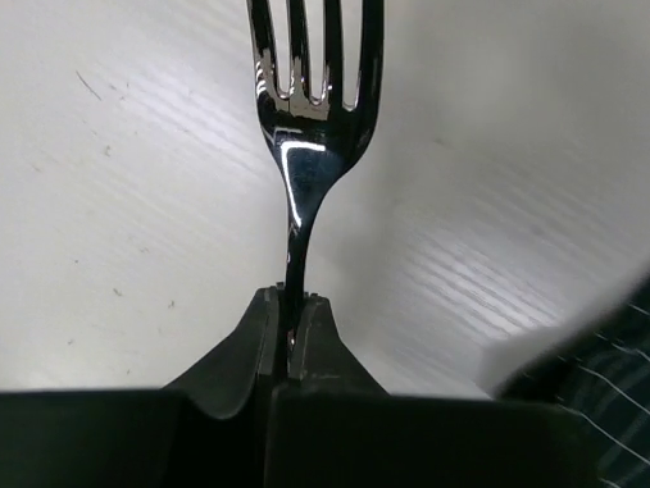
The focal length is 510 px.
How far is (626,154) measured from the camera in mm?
156

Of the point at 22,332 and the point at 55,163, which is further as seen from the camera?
the point at 22,332

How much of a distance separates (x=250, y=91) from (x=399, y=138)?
5.2 centimetres

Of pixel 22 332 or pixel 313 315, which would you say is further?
pixel 22 332

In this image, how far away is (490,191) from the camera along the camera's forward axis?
16.9 centimetres

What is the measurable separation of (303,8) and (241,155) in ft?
0.209

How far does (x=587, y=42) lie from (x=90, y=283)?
212mm

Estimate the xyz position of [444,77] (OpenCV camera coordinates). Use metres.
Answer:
(0.036, -0.051, 0.154)

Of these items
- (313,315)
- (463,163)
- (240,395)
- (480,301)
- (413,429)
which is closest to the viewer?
(413,429)

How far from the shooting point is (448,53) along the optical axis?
0.150 m

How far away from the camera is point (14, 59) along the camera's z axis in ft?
0.579

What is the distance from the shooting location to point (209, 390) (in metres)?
0.077

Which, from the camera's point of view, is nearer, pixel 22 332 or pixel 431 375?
pixel 431 375

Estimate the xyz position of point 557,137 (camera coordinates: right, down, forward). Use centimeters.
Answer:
(7.2, -3.3, 15.7)

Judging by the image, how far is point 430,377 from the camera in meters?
0.215

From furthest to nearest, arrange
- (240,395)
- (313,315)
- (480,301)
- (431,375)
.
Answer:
(431,375) > (480,301) > (313,315) > (240,395)

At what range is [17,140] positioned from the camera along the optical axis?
7.61 inches

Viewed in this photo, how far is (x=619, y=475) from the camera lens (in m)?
0.208

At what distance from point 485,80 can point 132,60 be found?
4.53 inches

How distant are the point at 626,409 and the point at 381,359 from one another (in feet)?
0.319

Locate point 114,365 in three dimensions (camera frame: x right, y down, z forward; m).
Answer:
(-0.107, 0.062, 0.251)

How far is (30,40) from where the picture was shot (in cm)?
17.2

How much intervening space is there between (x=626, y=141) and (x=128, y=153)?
0.168m
